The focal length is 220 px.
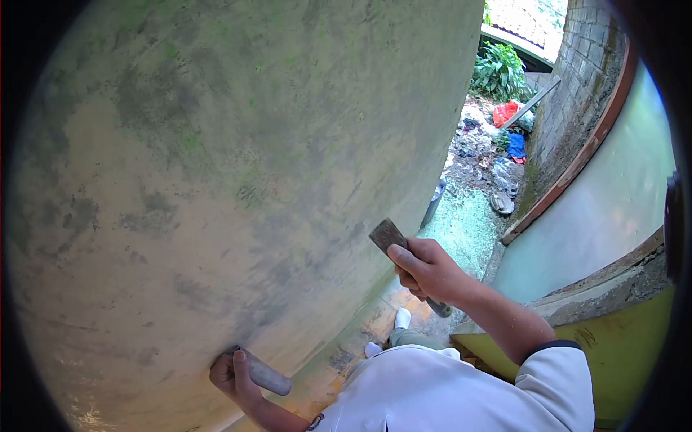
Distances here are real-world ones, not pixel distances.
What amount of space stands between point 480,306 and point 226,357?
353mm

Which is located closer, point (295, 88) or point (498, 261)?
point (295, 88)

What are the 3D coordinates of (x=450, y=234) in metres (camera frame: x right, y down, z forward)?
(0.836, 0.058, 1.598)

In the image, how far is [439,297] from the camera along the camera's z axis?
0.817ft

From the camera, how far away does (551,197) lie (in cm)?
81.3

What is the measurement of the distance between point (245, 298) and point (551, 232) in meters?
1.32

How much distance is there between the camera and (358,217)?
31.7 cm

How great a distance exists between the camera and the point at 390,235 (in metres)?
0.29

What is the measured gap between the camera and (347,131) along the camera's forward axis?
175mm

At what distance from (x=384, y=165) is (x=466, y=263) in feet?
5.04

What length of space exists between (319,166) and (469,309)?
0.845ft

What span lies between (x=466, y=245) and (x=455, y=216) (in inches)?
10.83

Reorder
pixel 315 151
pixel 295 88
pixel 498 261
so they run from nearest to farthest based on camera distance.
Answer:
pixel 295 88 < pixel 315 151 < pixel 498 261

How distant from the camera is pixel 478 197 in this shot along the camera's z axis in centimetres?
172.9

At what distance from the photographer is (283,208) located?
17.7 cm

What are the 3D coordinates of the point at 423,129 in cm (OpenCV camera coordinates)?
(11.7, -14.4, 28.9)

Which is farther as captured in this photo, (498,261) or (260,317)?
(498,261)

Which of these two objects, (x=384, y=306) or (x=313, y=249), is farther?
(x=384, y=306)

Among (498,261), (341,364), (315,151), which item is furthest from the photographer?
(498,261)

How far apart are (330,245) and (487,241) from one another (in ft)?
5.62

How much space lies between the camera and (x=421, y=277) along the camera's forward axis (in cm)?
26.0

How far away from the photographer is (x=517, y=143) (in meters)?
1.77

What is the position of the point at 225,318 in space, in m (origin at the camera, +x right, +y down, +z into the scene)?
(-0.132, 0.102, 0.205)
